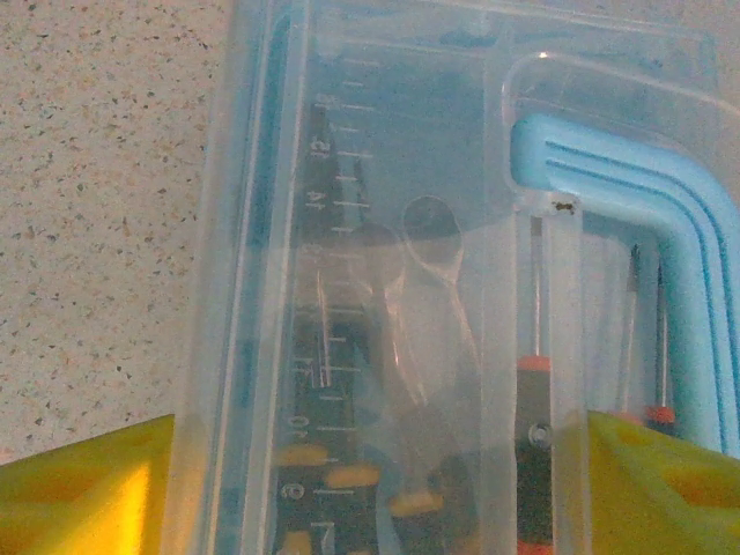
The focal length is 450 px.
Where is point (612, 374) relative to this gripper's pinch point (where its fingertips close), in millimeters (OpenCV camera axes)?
(74, -4, 46)

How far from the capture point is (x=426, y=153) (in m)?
0.14

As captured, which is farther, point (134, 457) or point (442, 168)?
point (442, 168)

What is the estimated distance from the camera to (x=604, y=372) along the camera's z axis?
13.9 cm

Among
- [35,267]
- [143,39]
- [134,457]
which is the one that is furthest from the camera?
[143,39]

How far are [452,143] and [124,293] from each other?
0.15 meters

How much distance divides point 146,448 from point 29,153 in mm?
195

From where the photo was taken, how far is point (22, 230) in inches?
7.78

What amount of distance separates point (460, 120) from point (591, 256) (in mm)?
61

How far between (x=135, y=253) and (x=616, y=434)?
196mm

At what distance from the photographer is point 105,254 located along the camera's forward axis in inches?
7.86

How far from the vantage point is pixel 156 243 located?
0.20 m

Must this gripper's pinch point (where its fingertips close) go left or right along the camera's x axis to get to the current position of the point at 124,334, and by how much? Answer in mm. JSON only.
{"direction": "left", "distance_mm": 108}

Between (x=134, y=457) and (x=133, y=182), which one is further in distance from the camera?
(x=133, y=182)

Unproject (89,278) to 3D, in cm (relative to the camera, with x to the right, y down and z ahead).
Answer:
(-12.4, 0.1, 19.7)

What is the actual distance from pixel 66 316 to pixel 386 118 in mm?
161

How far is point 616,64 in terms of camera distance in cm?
16.7

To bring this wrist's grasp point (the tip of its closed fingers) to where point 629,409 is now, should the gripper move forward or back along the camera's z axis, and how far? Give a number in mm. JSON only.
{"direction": "forward", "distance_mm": 43}

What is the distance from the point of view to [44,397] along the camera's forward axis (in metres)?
0.19

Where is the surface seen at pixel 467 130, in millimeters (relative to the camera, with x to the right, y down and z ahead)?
(31, -47, 143)

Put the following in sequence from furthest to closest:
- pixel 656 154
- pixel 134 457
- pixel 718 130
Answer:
pixel 718 130 → pixel 656 154 → pixel 134 457

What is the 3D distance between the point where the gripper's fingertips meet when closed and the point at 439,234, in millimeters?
60

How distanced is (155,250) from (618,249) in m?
0.19

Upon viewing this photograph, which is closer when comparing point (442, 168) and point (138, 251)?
point (442, 168)

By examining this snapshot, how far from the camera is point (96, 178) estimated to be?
20.5cm

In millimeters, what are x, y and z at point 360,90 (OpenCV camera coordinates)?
(-3, -61, 146)

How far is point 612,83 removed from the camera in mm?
165
